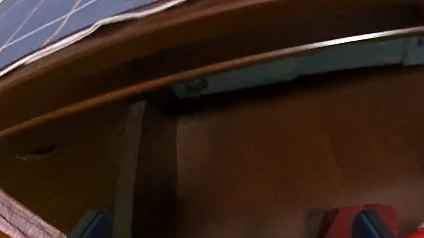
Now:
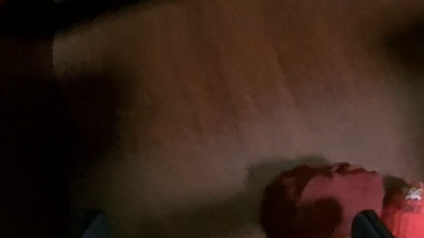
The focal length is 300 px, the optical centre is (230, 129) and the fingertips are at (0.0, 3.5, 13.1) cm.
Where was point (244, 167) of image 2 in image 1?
[303, 212]
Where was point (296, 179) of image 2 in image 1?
[334, 212]
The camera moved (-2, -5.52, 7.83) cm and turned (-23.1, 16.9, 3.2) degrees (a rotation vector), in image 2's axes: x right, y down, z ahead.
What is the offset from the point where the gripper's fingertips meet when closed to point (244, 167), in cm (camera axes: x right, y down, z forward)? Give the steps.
In image 1: (303, 212)
Lens distortion: small
Without the rotation = (303, 212) rotated by (23.1, -16.9, -3.2) degrees = (212, 86)
Disparity in y = 86 - 167 = -81 px
Pixels from centre = 86 - 129 = -43 px
Depth = (focal length · move down - pixels from centre · move ahead) / disparity = (300 · (-5.52) - (-43) · 7.83) / (-81) = (-1656 - (-336.69)) / (-81) = -1319.31 / (-81) = 16.3 cm
Right of the camera = (x - centre x) · depth / focal length = (244 - 230) · 16.3 / 300 = 0.8 cm
Down from the camera = (y - centre y) · depth / focal length = (167 - 129) · 16.3 / 300 = 2.1 cm
From the fingertips = (right, down, depth) - fingertips = (0.8, 2.1, 16.3) - (0.0, 3.5, 13.1) = (0.8, -1.4, 3.2) cm
If I closed now, would that point be between the fingertips? no
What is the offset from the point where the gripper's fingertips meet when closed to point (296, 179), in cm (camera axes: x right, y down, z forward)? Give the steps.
In image 1: (334, 212)
Lens distortion: large, but it has little effect on this depth
Without the rotation = (334, 212) rotated by (23.1, -16.9, -3.2) degrees = (240, 84)
Disparity in y = 84 - 179 = -95 px
Pixels from centre = 84 - 129 = -45 px
Depth = (focal length · move down - pixels from centre · move ahead) / disparity = (300 · (-5.52) - (-45) · 7.83) / (-95) = (-1656 - (-352.35)) / (-95) = -1303.65 / (-95) = 13.7 cm
Right of the camera = (x - centre x) · depth / focal length = (296 - 230) · 13.7 / 300 = 3.0 cm
Down from the camera = (y - centre y) · depth / focal length = (179 - 129) · 13.7 / 300 = 2.3 cm
From the fingertips = (right, down, depth) - fingertips = (3.0, 2.3, 13.7) - (0.0, 3.5, 13.1) = (3.0, -1.2, 0.6) cm
If I closed now, would that point be between the fingertips? maybe
